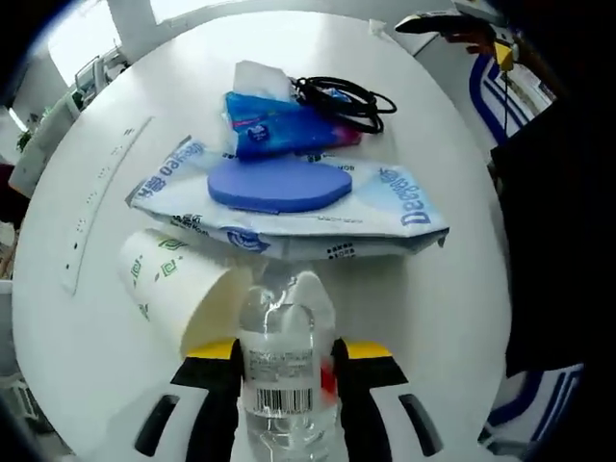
The distance from the camera to point x=446, y=333 is 13.9 cm.
The straight-line distance between point x=357, y=313 and point x=446, y=333 is 9.4 cm.
Depth comparison of point x=243, y=142 and point x=422, y=162: the farther is point x=422, y=162.
distance from point x=402, y=357 to point x=422, y=162 is roughly 20.2 cm
From where the picture was taken, point x=435, y=237 is about 9.2 cm away.
Point x=243, y=142 and point x=435, y=237 sit about 15.3 cm from each other.
The depth of point x=387, y=122 is 20.5 cm.
As far as I can tell, point x=402, y=357 is 13.6 cm from the camera.
